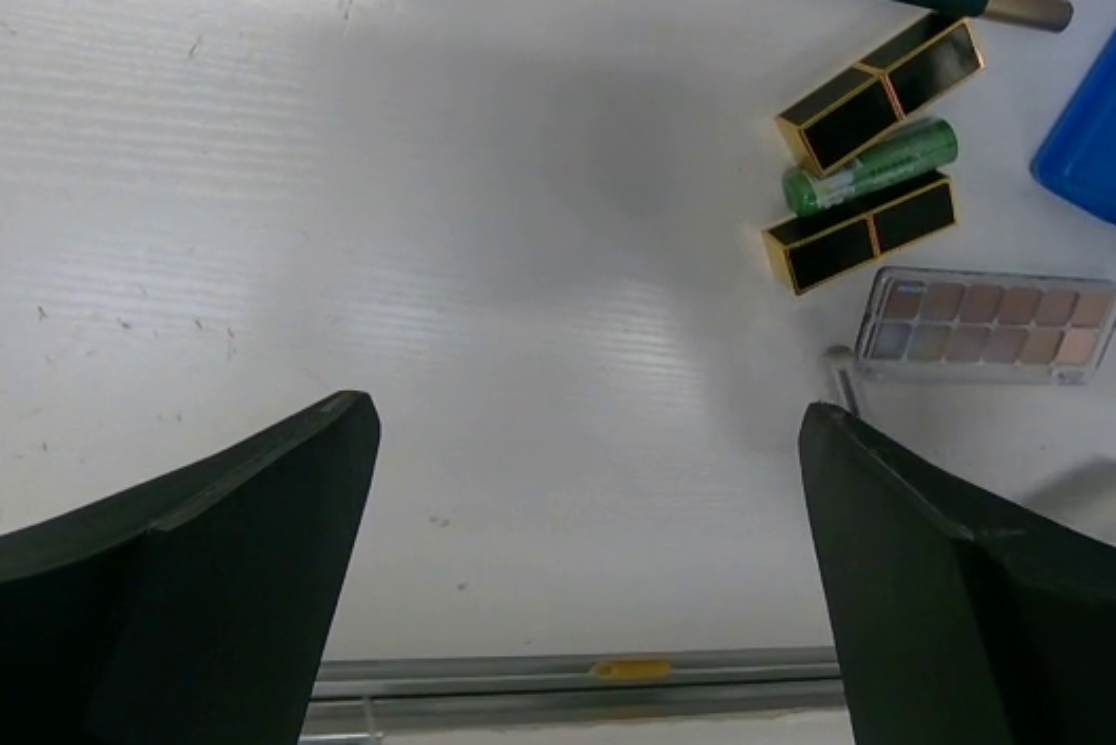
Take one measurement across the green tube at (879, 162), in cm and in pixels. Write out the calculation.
True span: about 7.0 cm
Endpoints: (787, 197), (955, 134)
Apparent span = sqrt((955 - 787)^2 + (197 - 134)^2) = 179 px
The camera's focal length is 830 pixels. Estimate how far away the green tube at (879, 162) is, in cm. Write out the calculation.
Depth = focal length * true span / apparent span = 830 * 7.0 / 179 = 32.5 cm
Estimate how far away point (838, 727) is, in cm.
48.4
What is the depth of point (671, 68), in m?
0.304
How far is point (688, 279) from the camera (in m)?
0.342
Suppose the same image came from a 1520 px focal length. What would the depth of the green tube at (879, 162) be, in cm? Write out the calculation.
Depth = focal length * true span / apparent span = 1520 * 7.0 / 179 = 59.4 cm
